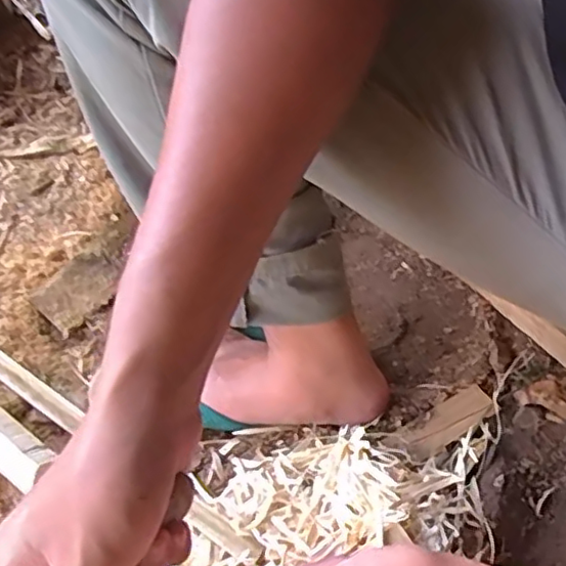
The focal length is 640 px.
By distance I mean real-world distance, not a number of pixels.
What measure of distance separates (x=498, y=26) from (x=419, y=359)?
35.6cm

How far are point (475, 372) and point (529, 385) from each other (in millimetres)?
52

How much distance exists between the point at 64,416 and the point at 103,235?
0.204 meters

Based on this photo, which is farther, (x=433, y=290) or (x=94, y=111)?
(x=433, y=290)

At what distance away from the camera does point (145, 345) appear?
289mm

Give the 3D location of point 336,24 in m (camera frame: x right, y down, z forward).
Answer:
(0.025, -0.118, 0.294)

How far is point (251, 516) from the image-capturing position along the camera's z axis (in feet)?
1.743

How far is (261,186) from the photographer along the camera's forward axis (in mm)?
301

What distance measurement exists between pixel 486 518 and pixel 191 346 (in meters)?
0.357

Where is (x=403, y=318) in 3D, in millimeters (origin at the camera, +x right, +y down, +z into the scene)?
(129, 38, 665)

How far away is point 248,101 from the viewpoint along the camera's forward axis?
11.26 inches

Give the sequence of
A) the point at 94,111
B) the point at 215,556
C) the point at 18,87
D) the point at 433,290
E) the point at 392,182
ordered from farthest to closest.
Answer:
the point at 18,87
the point at 433,290
the point at 215,556
the point at 94,111
the point at 392,182

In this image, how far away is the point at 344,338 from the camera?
528 millimetres

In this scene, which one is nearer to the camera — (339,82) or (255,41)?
(255,41)

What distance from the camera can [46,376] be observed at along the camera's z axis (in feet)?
2.129

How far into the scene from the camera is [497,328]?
62.4cm

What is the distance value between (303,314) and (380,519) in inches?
6.98

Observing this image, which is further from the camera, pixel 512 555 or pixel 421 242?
pixel 512 555

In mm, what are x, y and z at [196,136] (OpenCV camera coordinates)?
(-37, -64, 290)

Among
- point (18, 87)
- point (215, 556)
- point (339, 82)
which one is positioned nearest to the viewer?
point (339, 82)

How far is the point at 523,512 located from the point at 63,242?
54.6cm

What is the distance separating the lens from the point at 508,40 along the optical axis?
36.4cm

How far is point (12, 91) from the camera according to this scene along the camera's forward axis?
2.874 feet
